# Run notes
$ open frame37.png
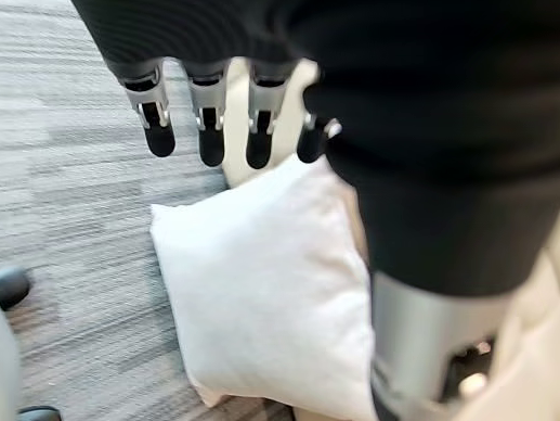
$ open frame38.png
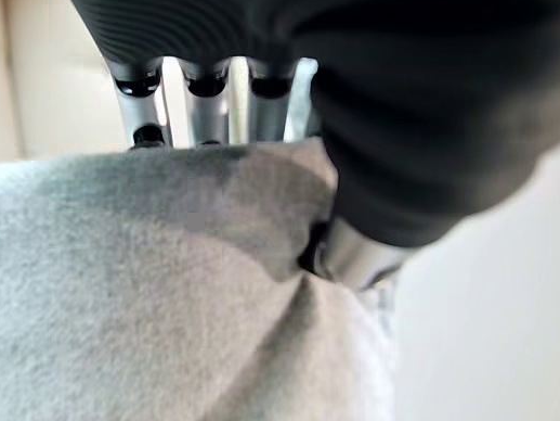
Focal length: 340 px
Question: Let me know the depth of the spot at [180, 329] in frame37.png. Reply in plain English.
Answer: 66.0 centimetres or so.

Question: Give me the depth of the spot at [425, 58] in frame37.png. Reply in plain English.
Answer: The camera is 4.7 centimetres from the spot at [425, 58] in frame37.png.

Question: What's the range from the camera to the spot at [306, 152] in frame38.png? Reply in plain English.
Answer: 10.2 centimetres or so.

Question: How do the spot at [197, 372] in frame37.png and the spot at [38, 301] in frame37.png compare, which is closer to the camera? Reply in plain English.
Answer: The spot at [38, 301] in frame37.png.

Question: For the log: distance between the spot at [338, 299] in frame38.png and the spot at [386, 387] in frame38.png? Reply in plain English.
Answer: They're about 3.0 centimetres apart.

